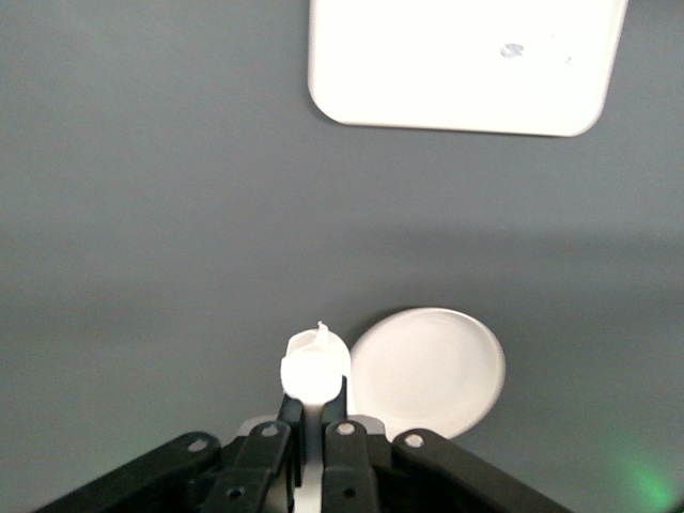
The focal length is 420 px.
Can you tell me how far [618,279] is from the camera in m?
0.512

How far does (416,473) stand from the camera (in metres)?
0.104

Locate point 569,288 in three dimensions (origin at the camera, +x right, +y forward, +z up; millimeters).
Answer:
(277, 510, -33)

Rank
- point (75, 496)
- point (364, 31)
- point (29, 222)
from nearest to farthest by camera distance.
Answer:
point (75, 496) < point (364, 31) < point (29, 222)

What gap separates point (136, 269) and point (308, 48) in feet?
0.963

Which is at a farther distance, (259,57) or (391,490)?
(259,57)

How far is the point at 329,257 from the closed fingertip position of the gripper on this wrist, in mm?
310

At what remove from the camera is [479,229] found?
0.474 meters

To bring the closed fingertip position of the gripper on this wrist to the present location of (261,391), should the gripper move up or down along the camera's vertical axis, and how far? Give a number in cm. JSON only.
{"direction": "down", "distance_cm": 10.0}

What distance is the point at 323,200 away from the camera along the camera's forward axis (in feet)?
1.465

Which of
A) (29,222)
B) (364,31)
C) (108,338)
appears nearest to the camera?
(364,31)

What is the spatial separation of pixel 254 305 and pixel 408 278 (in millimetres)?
181

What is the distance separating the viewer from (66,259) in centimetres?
44.0

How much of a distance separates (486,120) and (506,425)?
1.333ft

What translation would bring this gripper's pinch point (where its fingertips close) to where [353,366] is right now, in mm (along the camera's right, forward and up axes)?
(20, 332, -63)

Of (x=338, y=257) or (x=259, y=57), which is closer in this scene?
(x=259, y=57)

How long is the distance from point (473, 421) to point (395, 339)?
163 mm

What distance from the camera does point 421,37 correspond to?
0.404 metres

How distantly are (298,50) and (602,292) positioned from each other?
45.6 cm

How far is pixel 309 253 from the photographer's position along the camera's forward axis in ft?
1.523

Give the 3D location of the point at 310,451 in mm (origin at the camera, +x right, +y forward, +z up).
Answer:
(-11, 136, -63)

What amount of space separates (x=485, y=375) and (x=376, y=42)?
1.337 ft

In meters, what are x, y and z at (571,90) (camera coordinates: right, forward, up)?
(0.239, 0.434, 0.180)

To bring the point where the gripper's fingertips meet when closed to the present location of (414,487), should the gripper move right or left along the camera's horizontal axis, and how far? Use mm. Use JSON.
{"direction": "right", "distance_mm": 28}

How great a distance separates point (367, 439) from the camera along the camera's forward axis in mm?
115

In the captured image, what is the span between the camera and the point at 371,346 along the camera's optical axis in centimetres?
49.6

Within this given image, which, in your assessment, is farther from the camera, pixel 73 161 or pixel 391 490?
pixel 73 161
